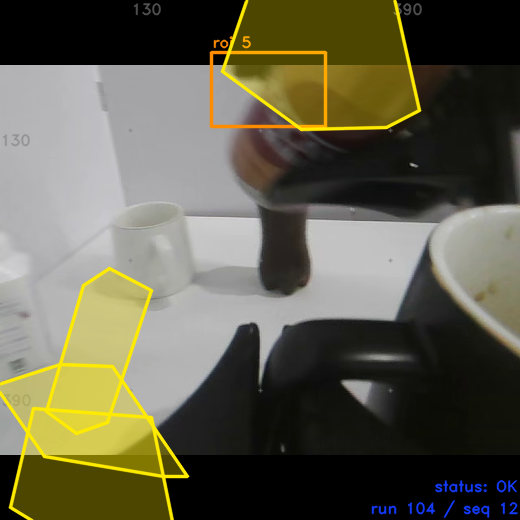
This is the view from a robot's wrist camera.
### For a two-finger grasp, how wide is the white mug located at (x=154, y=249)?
85 mm

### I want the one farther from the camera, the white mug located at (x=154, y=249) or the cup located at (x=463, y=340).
the white mug

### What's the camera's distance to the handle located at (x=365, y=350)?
72 mm

